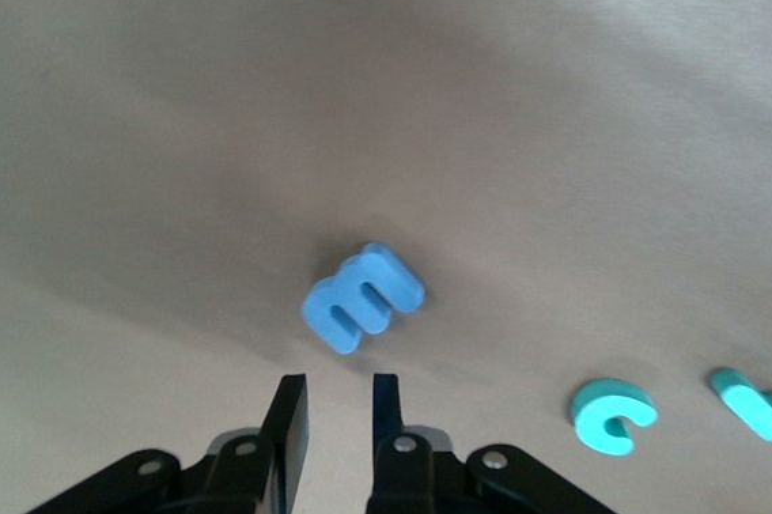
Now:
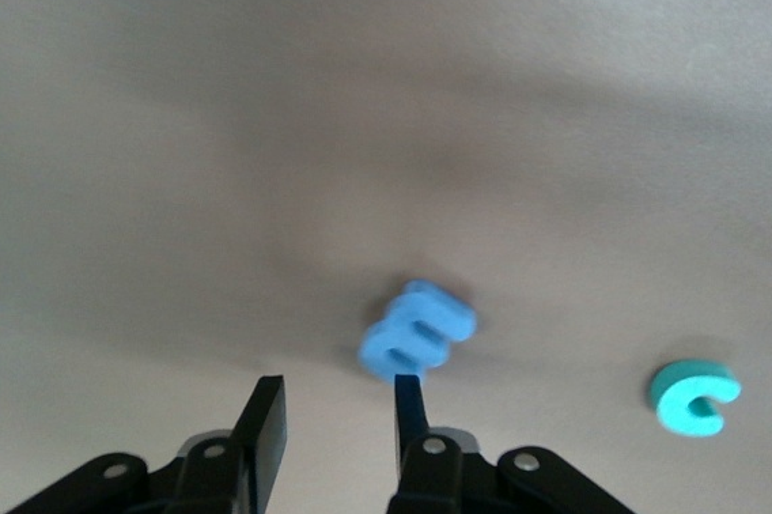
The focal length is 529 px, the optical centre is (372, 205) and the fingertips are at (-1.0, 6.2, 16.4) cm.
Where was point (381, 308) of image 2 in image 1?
[334, 264]
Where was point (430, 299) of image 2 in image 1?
[385, 263]
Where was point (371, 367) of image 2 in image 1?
[314, 322]
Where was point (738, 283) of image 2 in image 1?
[679, 314]
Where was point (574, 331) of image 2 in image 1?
[515, 327]
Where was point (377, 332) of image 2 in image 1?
[325, 286]
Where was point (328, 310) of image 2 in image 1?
[281, 255]
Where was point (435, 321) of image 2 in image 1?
[385, 287]
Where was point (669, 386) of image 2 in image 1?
[591, 401]
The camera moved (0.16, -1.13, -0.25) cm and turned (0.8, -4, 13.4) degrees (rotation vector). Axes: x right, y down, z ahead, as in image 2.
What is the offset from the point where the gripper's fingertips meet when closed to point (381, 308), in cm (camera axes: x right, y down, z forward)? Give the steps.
Match in image 1: (334, 264)
Lens distortion: small
With the camera's turn undone = (334, 264) rotated by (-0.8, 4, -13.4) degrees = (386, 274)
Parallax in y = 274 − 308 = -34 px
Pixels from centre = 274 − 205 = 69 px
Depth = (focal length × move down − pixels from centre × move ahead) / parallax = (529 × (-1.13) − 69 × (-0.25)) / (-34) = (-597.77 − (-17.25)) / (-34) = -580.52 / (-34) = 17.1 cm
Right of the camera = (x − centre x) × depth / focal length = (381 − 372) × 17.1 / 529 = 0.3 cm
Down from the camera = (y − centre y) × depth / focal length = (308 − 205) × 17.1 / 529 = 3.3 cm
Offset = (right, down, depth) − fingertips = (0.3, 3.3, 17.1) − (-1.0, 6.2, 16.4) = (1.3, -2.9, 0.7) cm
Is that point where the fingertips would close? no
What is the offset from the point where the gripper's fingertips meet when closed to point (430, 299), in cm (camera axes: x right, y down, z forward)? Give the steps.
Match in image 1: (385, 263)
Lens distortion: small
With the camera's turn undone = (385, 263) rotated by (-0.8, 4, -13.4) degrees = (436, 262)
Parallax in y = 262 − 299 = -37 px
Pixels from centre = 262 − 205 = 57 px
Depth = (focal length × move down − pixels from centre × move ahead) / parallax = (529 × (-1.13) − 57 × (-0.25)) / (-37) = (-597.77 − (-14.25)) / (-37) = -583.52 / (-37) = 15.8 cm
Right of the camera = (x − centre x) × depth / focal length = (430 − 372) × 15.8 / 529 = 1.7 cm
Down from the camera = (y − centre y) × depth / focal length = (299 − 205) × 15.8 / 529 = 2.8 cm
Offset = (right, down, depth) − fingertips = (1.7, 2.8, 15.8) − (-1.0, 6.2, 16.4) = (2.7, -3.4, -0.6) cm
Is that point where the fingertips would close? no
